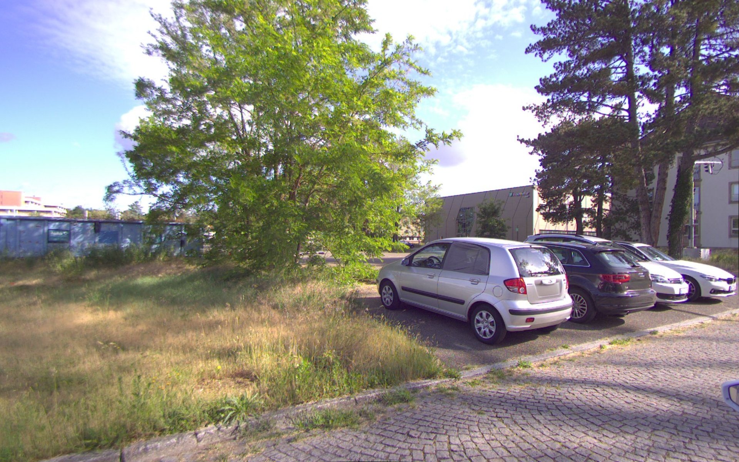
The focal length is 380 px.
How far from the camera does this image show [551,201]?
48.8 metres

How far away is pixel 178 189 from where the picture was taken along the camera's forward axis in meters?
12.5

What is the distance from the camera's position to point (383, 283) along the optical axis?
7.66m

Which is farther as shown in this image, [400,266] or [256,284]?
[256,284]

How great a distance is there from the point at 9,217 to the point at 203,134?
9.70m

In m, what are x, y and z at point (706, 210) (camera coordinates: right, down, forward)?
(36.96, -2.43, 41.88)

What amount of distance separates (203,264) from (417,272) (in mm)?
7512

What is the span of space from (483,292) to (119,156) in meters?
10.5

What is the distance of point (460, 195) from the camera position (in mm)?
74407

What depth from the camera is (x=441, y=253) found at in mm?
6275

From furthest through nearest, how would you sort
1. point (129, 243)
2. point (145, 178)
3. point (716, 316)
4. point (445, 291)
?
point (129, 243) > point (145, 178) > point (716, 316) > point (445, 291)

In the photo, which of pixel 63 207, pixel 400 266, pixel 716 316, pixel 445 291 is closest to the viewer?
pixel 445 291

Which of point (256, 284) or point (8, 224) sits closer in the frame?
point (256, 284)

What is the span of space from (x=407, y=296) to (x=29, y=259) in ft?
41.3

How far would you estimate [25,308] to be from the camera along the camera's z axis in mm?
6879

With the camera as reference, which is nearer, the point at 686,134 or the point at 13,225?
the point at 13,225

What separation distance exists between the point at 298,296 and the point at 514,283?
4.33 m

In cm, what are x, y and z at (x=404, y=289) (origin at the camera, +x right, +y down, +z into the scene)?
(61, 102, 723)

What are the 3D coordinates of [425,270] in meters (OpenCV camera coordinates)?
(0.92, 0.62, 6.62)

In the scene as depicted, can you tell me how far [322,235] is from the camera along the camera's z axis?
9.53 metres

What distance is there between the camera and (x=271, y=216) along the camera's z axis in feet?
25.5

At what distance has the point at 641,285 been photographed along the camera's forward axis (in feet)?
23.1

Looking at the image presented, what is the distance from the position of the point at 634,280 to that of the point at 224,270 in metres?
8.76
